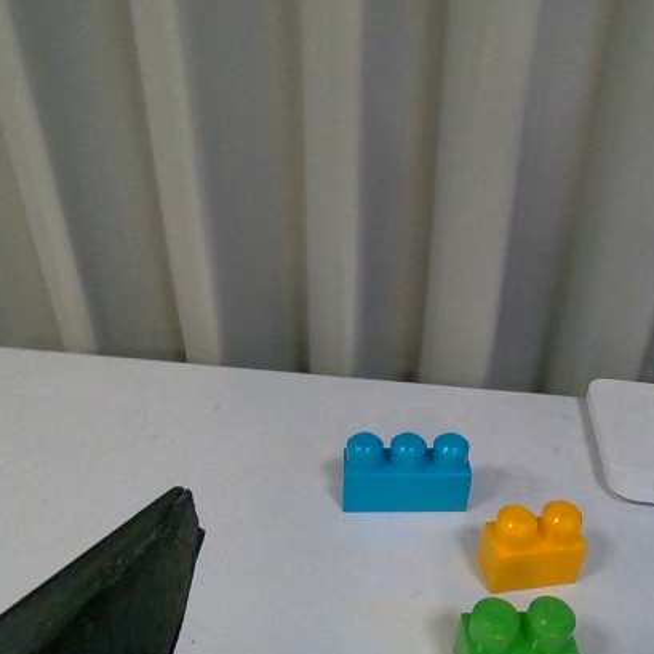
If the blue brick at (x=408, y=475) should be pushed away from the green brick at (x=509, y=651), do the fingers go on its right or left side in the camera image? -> right
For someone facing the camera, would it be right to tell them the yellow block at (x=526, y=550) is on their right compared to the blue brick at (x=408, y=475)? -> no
